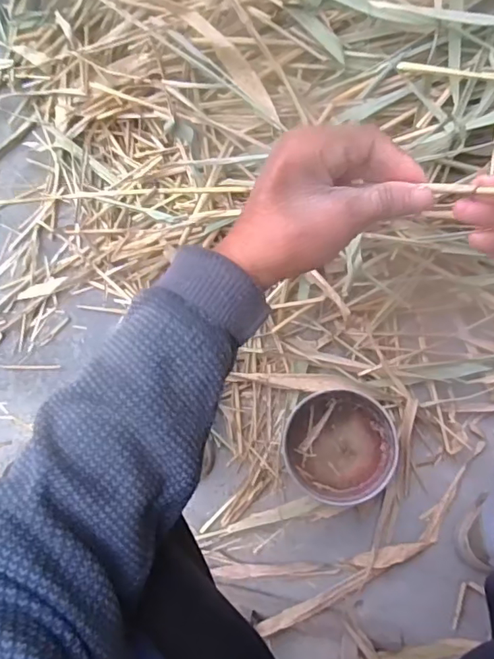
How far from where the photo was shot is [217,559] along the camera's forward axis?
80.1 centimetres

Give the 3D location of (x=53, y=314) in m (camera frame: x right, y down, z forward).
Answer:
(-0.329, -0.025, 0.873)

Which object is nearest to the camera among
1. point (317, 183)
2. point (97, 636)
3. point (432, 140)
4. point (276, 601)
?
point (97, 636)

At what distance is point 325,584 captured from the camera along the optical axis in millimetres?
765

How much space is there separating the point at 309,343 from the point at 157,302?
1.784ft

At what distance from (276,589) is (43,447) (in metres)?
0.626

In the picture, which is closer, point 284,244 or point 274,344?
point 284,244

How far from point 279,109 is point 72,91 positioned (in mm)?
391

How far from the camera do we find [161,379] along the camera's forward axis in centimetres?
28.6

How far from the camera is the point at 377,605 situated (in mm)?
766

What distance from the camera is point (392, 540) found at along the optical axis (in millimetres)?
774

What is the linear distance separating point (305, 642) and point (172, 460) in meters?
0.632

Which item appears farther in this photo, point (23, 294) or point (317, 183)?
point (23, 294)

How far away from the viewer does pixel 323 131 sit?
284 millimetres

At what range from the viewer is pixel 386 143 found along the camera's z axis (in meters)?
0.301

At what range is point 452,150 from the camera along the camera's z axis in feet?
2.059

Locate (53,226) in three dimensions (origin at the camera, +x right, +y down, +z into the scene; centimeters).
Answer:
(-33.5, -17.8, 88.6)

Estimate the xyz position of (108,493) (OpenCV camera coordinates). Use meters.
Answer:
(-0.075, 0.089, 0.276)

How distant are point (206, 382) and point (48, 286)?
0.655 metres

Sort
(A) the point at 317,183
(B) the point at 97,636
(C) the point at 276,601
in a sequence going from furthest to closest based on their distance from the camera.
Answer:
(C) the point at 276,601 > (A) the point at 317,183 > (B) the point at 97,636

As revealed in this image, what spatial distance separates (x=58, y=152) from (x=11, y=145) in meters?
0.101

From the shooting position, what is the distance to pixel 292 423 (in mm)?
774

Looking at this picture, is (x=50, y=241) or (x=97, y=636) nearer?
(x=97, y=636)
